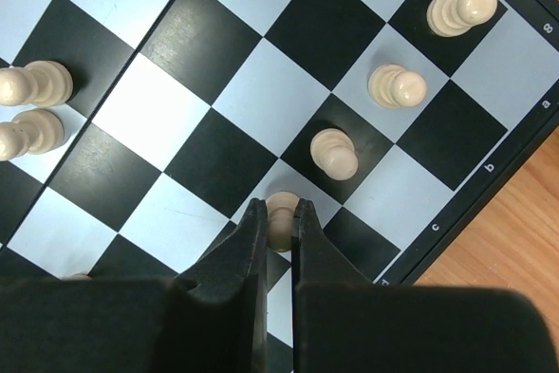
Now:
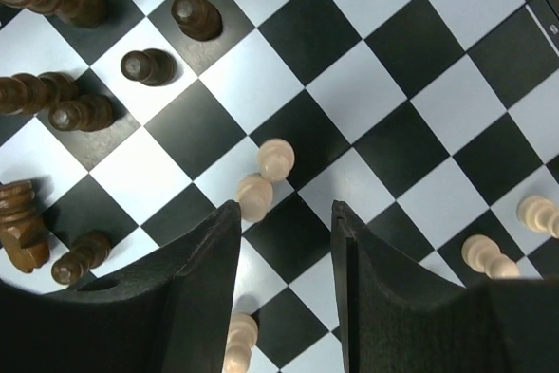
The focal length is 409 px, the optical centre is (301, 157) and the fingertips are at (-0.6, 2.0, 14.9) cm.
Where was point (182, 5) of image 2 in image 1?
out of view
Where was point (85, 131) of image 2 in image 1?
out of view
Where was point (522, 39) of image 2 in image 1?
out of view
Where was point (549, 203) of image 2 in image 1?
[396, 69]
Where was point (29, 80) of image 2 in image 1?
out of view
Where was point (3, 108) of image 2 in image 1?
out of view
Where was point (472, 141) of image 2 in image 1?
[285, 11]
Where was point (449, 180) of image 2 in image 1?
[269, 68]
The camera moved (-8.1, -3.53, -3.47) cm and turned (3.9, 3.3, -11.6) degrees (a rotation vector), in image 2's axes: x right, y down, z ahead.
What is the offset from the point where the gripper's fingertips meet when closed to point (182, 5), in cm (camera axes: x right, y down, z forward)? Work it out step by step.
Same point in image 1: out of view, so can't triangulate
Depth by eye ≈ 14.1 cm
Right of the camera = (x - centre x) × depth / focal length = (182 - 301) × 14.1 / 409 = -4.1 cm
Down from the camera = (y - centre y) × depth / focal length = (5 - 157) × 14.1 / 409 = -5.2 cm
From the fingertips = (right, down, depth) - fingertips = (-4.1, -5.2, 14.1) - (-0.6, 2.0, 14.9) = (-3.5, -7.2, -0.8) cm
Would closing now pinch that exact spot? no
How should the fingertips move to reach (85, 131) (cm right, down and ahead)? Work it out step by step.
Same point in image 1: out of view, so can't triangulate
Depth by eye ≈ 16.4 cm
Right of the camera = (x - centre x) × depth / focal length = (85 - 301) × 16.4 / 409 = -8.7 cm
Down from the camera = (y - centre y) × depth / focal length = (131 - 157) × 16.4 / 409 = -1.0 cm
From the fingertips = (right, down, depth) - fingertips = (-8.7, -1.0, 16.4) - (-0.6, 2.0, 14.9) = (-8.1, -3.0, 1.5) cm
Would closing now pinch that exact spot? no
